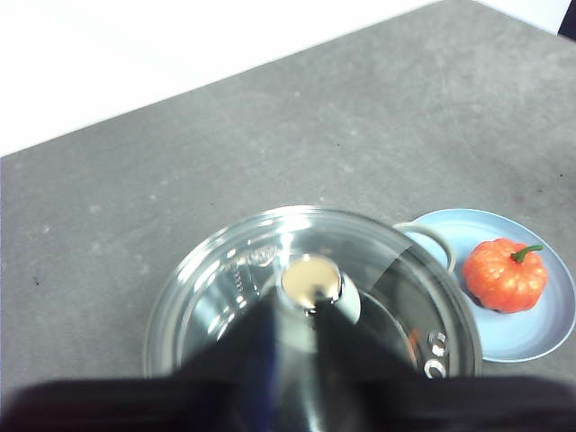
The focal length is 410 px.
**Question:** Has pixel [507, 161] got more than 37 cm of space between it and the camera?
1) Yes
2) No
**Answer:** 1)

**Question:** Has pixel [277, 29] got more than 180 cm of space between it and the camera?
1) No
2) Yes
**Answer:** 1)

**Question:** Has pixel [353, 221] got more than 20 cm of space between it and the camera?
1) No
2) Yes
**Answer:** 2)

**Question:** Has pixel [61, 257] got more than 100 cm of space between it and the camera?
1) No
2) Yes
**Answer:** 1)

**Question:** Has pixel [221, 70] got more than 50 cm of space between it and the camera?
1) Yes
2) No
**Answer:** 1)

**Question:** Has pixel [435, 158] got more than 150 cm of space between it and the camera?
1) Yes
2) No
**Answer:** 2)

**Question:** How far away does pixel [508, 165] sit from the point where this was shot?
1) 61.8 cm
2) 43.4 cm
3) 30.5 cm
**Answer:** 1)

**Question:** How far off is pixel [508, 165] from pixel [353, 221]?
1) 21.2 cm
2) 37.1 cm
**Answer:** 2)

